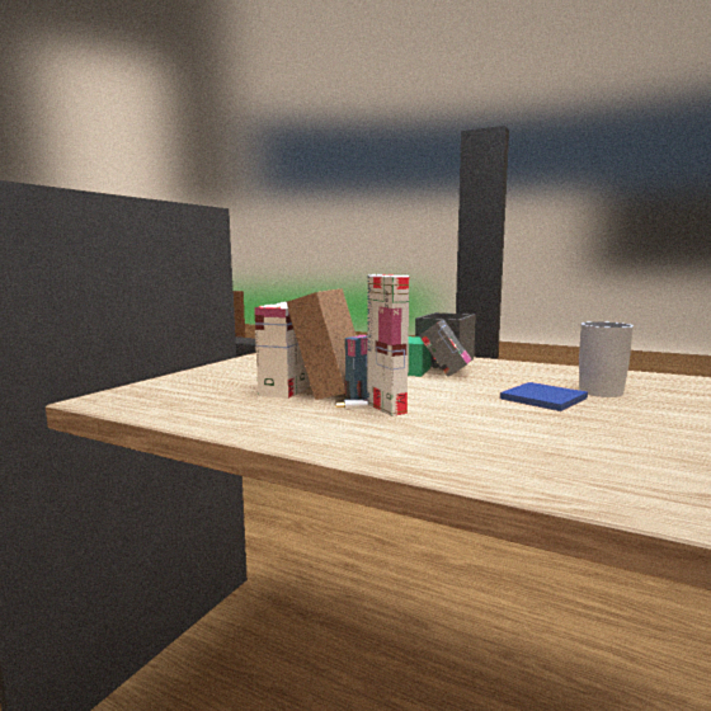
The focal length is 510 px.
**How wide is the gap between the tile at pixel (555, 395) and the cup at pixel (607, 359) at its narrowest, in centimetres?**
2

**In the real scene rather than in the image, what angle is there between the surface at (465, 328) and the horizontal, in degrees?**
90

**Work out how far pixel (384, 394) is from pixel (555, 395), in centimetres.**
21

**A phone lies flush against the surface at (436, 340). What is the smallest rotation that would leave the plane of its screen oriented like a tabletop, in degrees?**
90

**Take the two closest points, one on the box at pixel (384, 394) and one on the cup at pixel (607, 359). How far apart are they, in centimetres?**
24

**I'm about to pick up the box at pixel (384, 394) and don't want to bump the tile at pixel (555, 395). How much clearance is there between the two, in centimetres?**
13

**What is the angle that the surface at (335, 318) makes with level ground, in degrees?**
73

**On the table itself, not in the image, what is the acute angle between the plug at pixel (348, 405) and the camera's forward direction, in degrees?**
83

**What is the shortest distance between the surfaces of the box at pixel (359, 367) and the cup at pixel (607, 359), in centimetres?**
27

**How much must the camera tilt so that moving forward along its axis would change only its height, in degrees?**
79

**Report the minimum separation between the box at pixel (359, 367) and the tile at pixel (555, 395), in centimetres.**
16

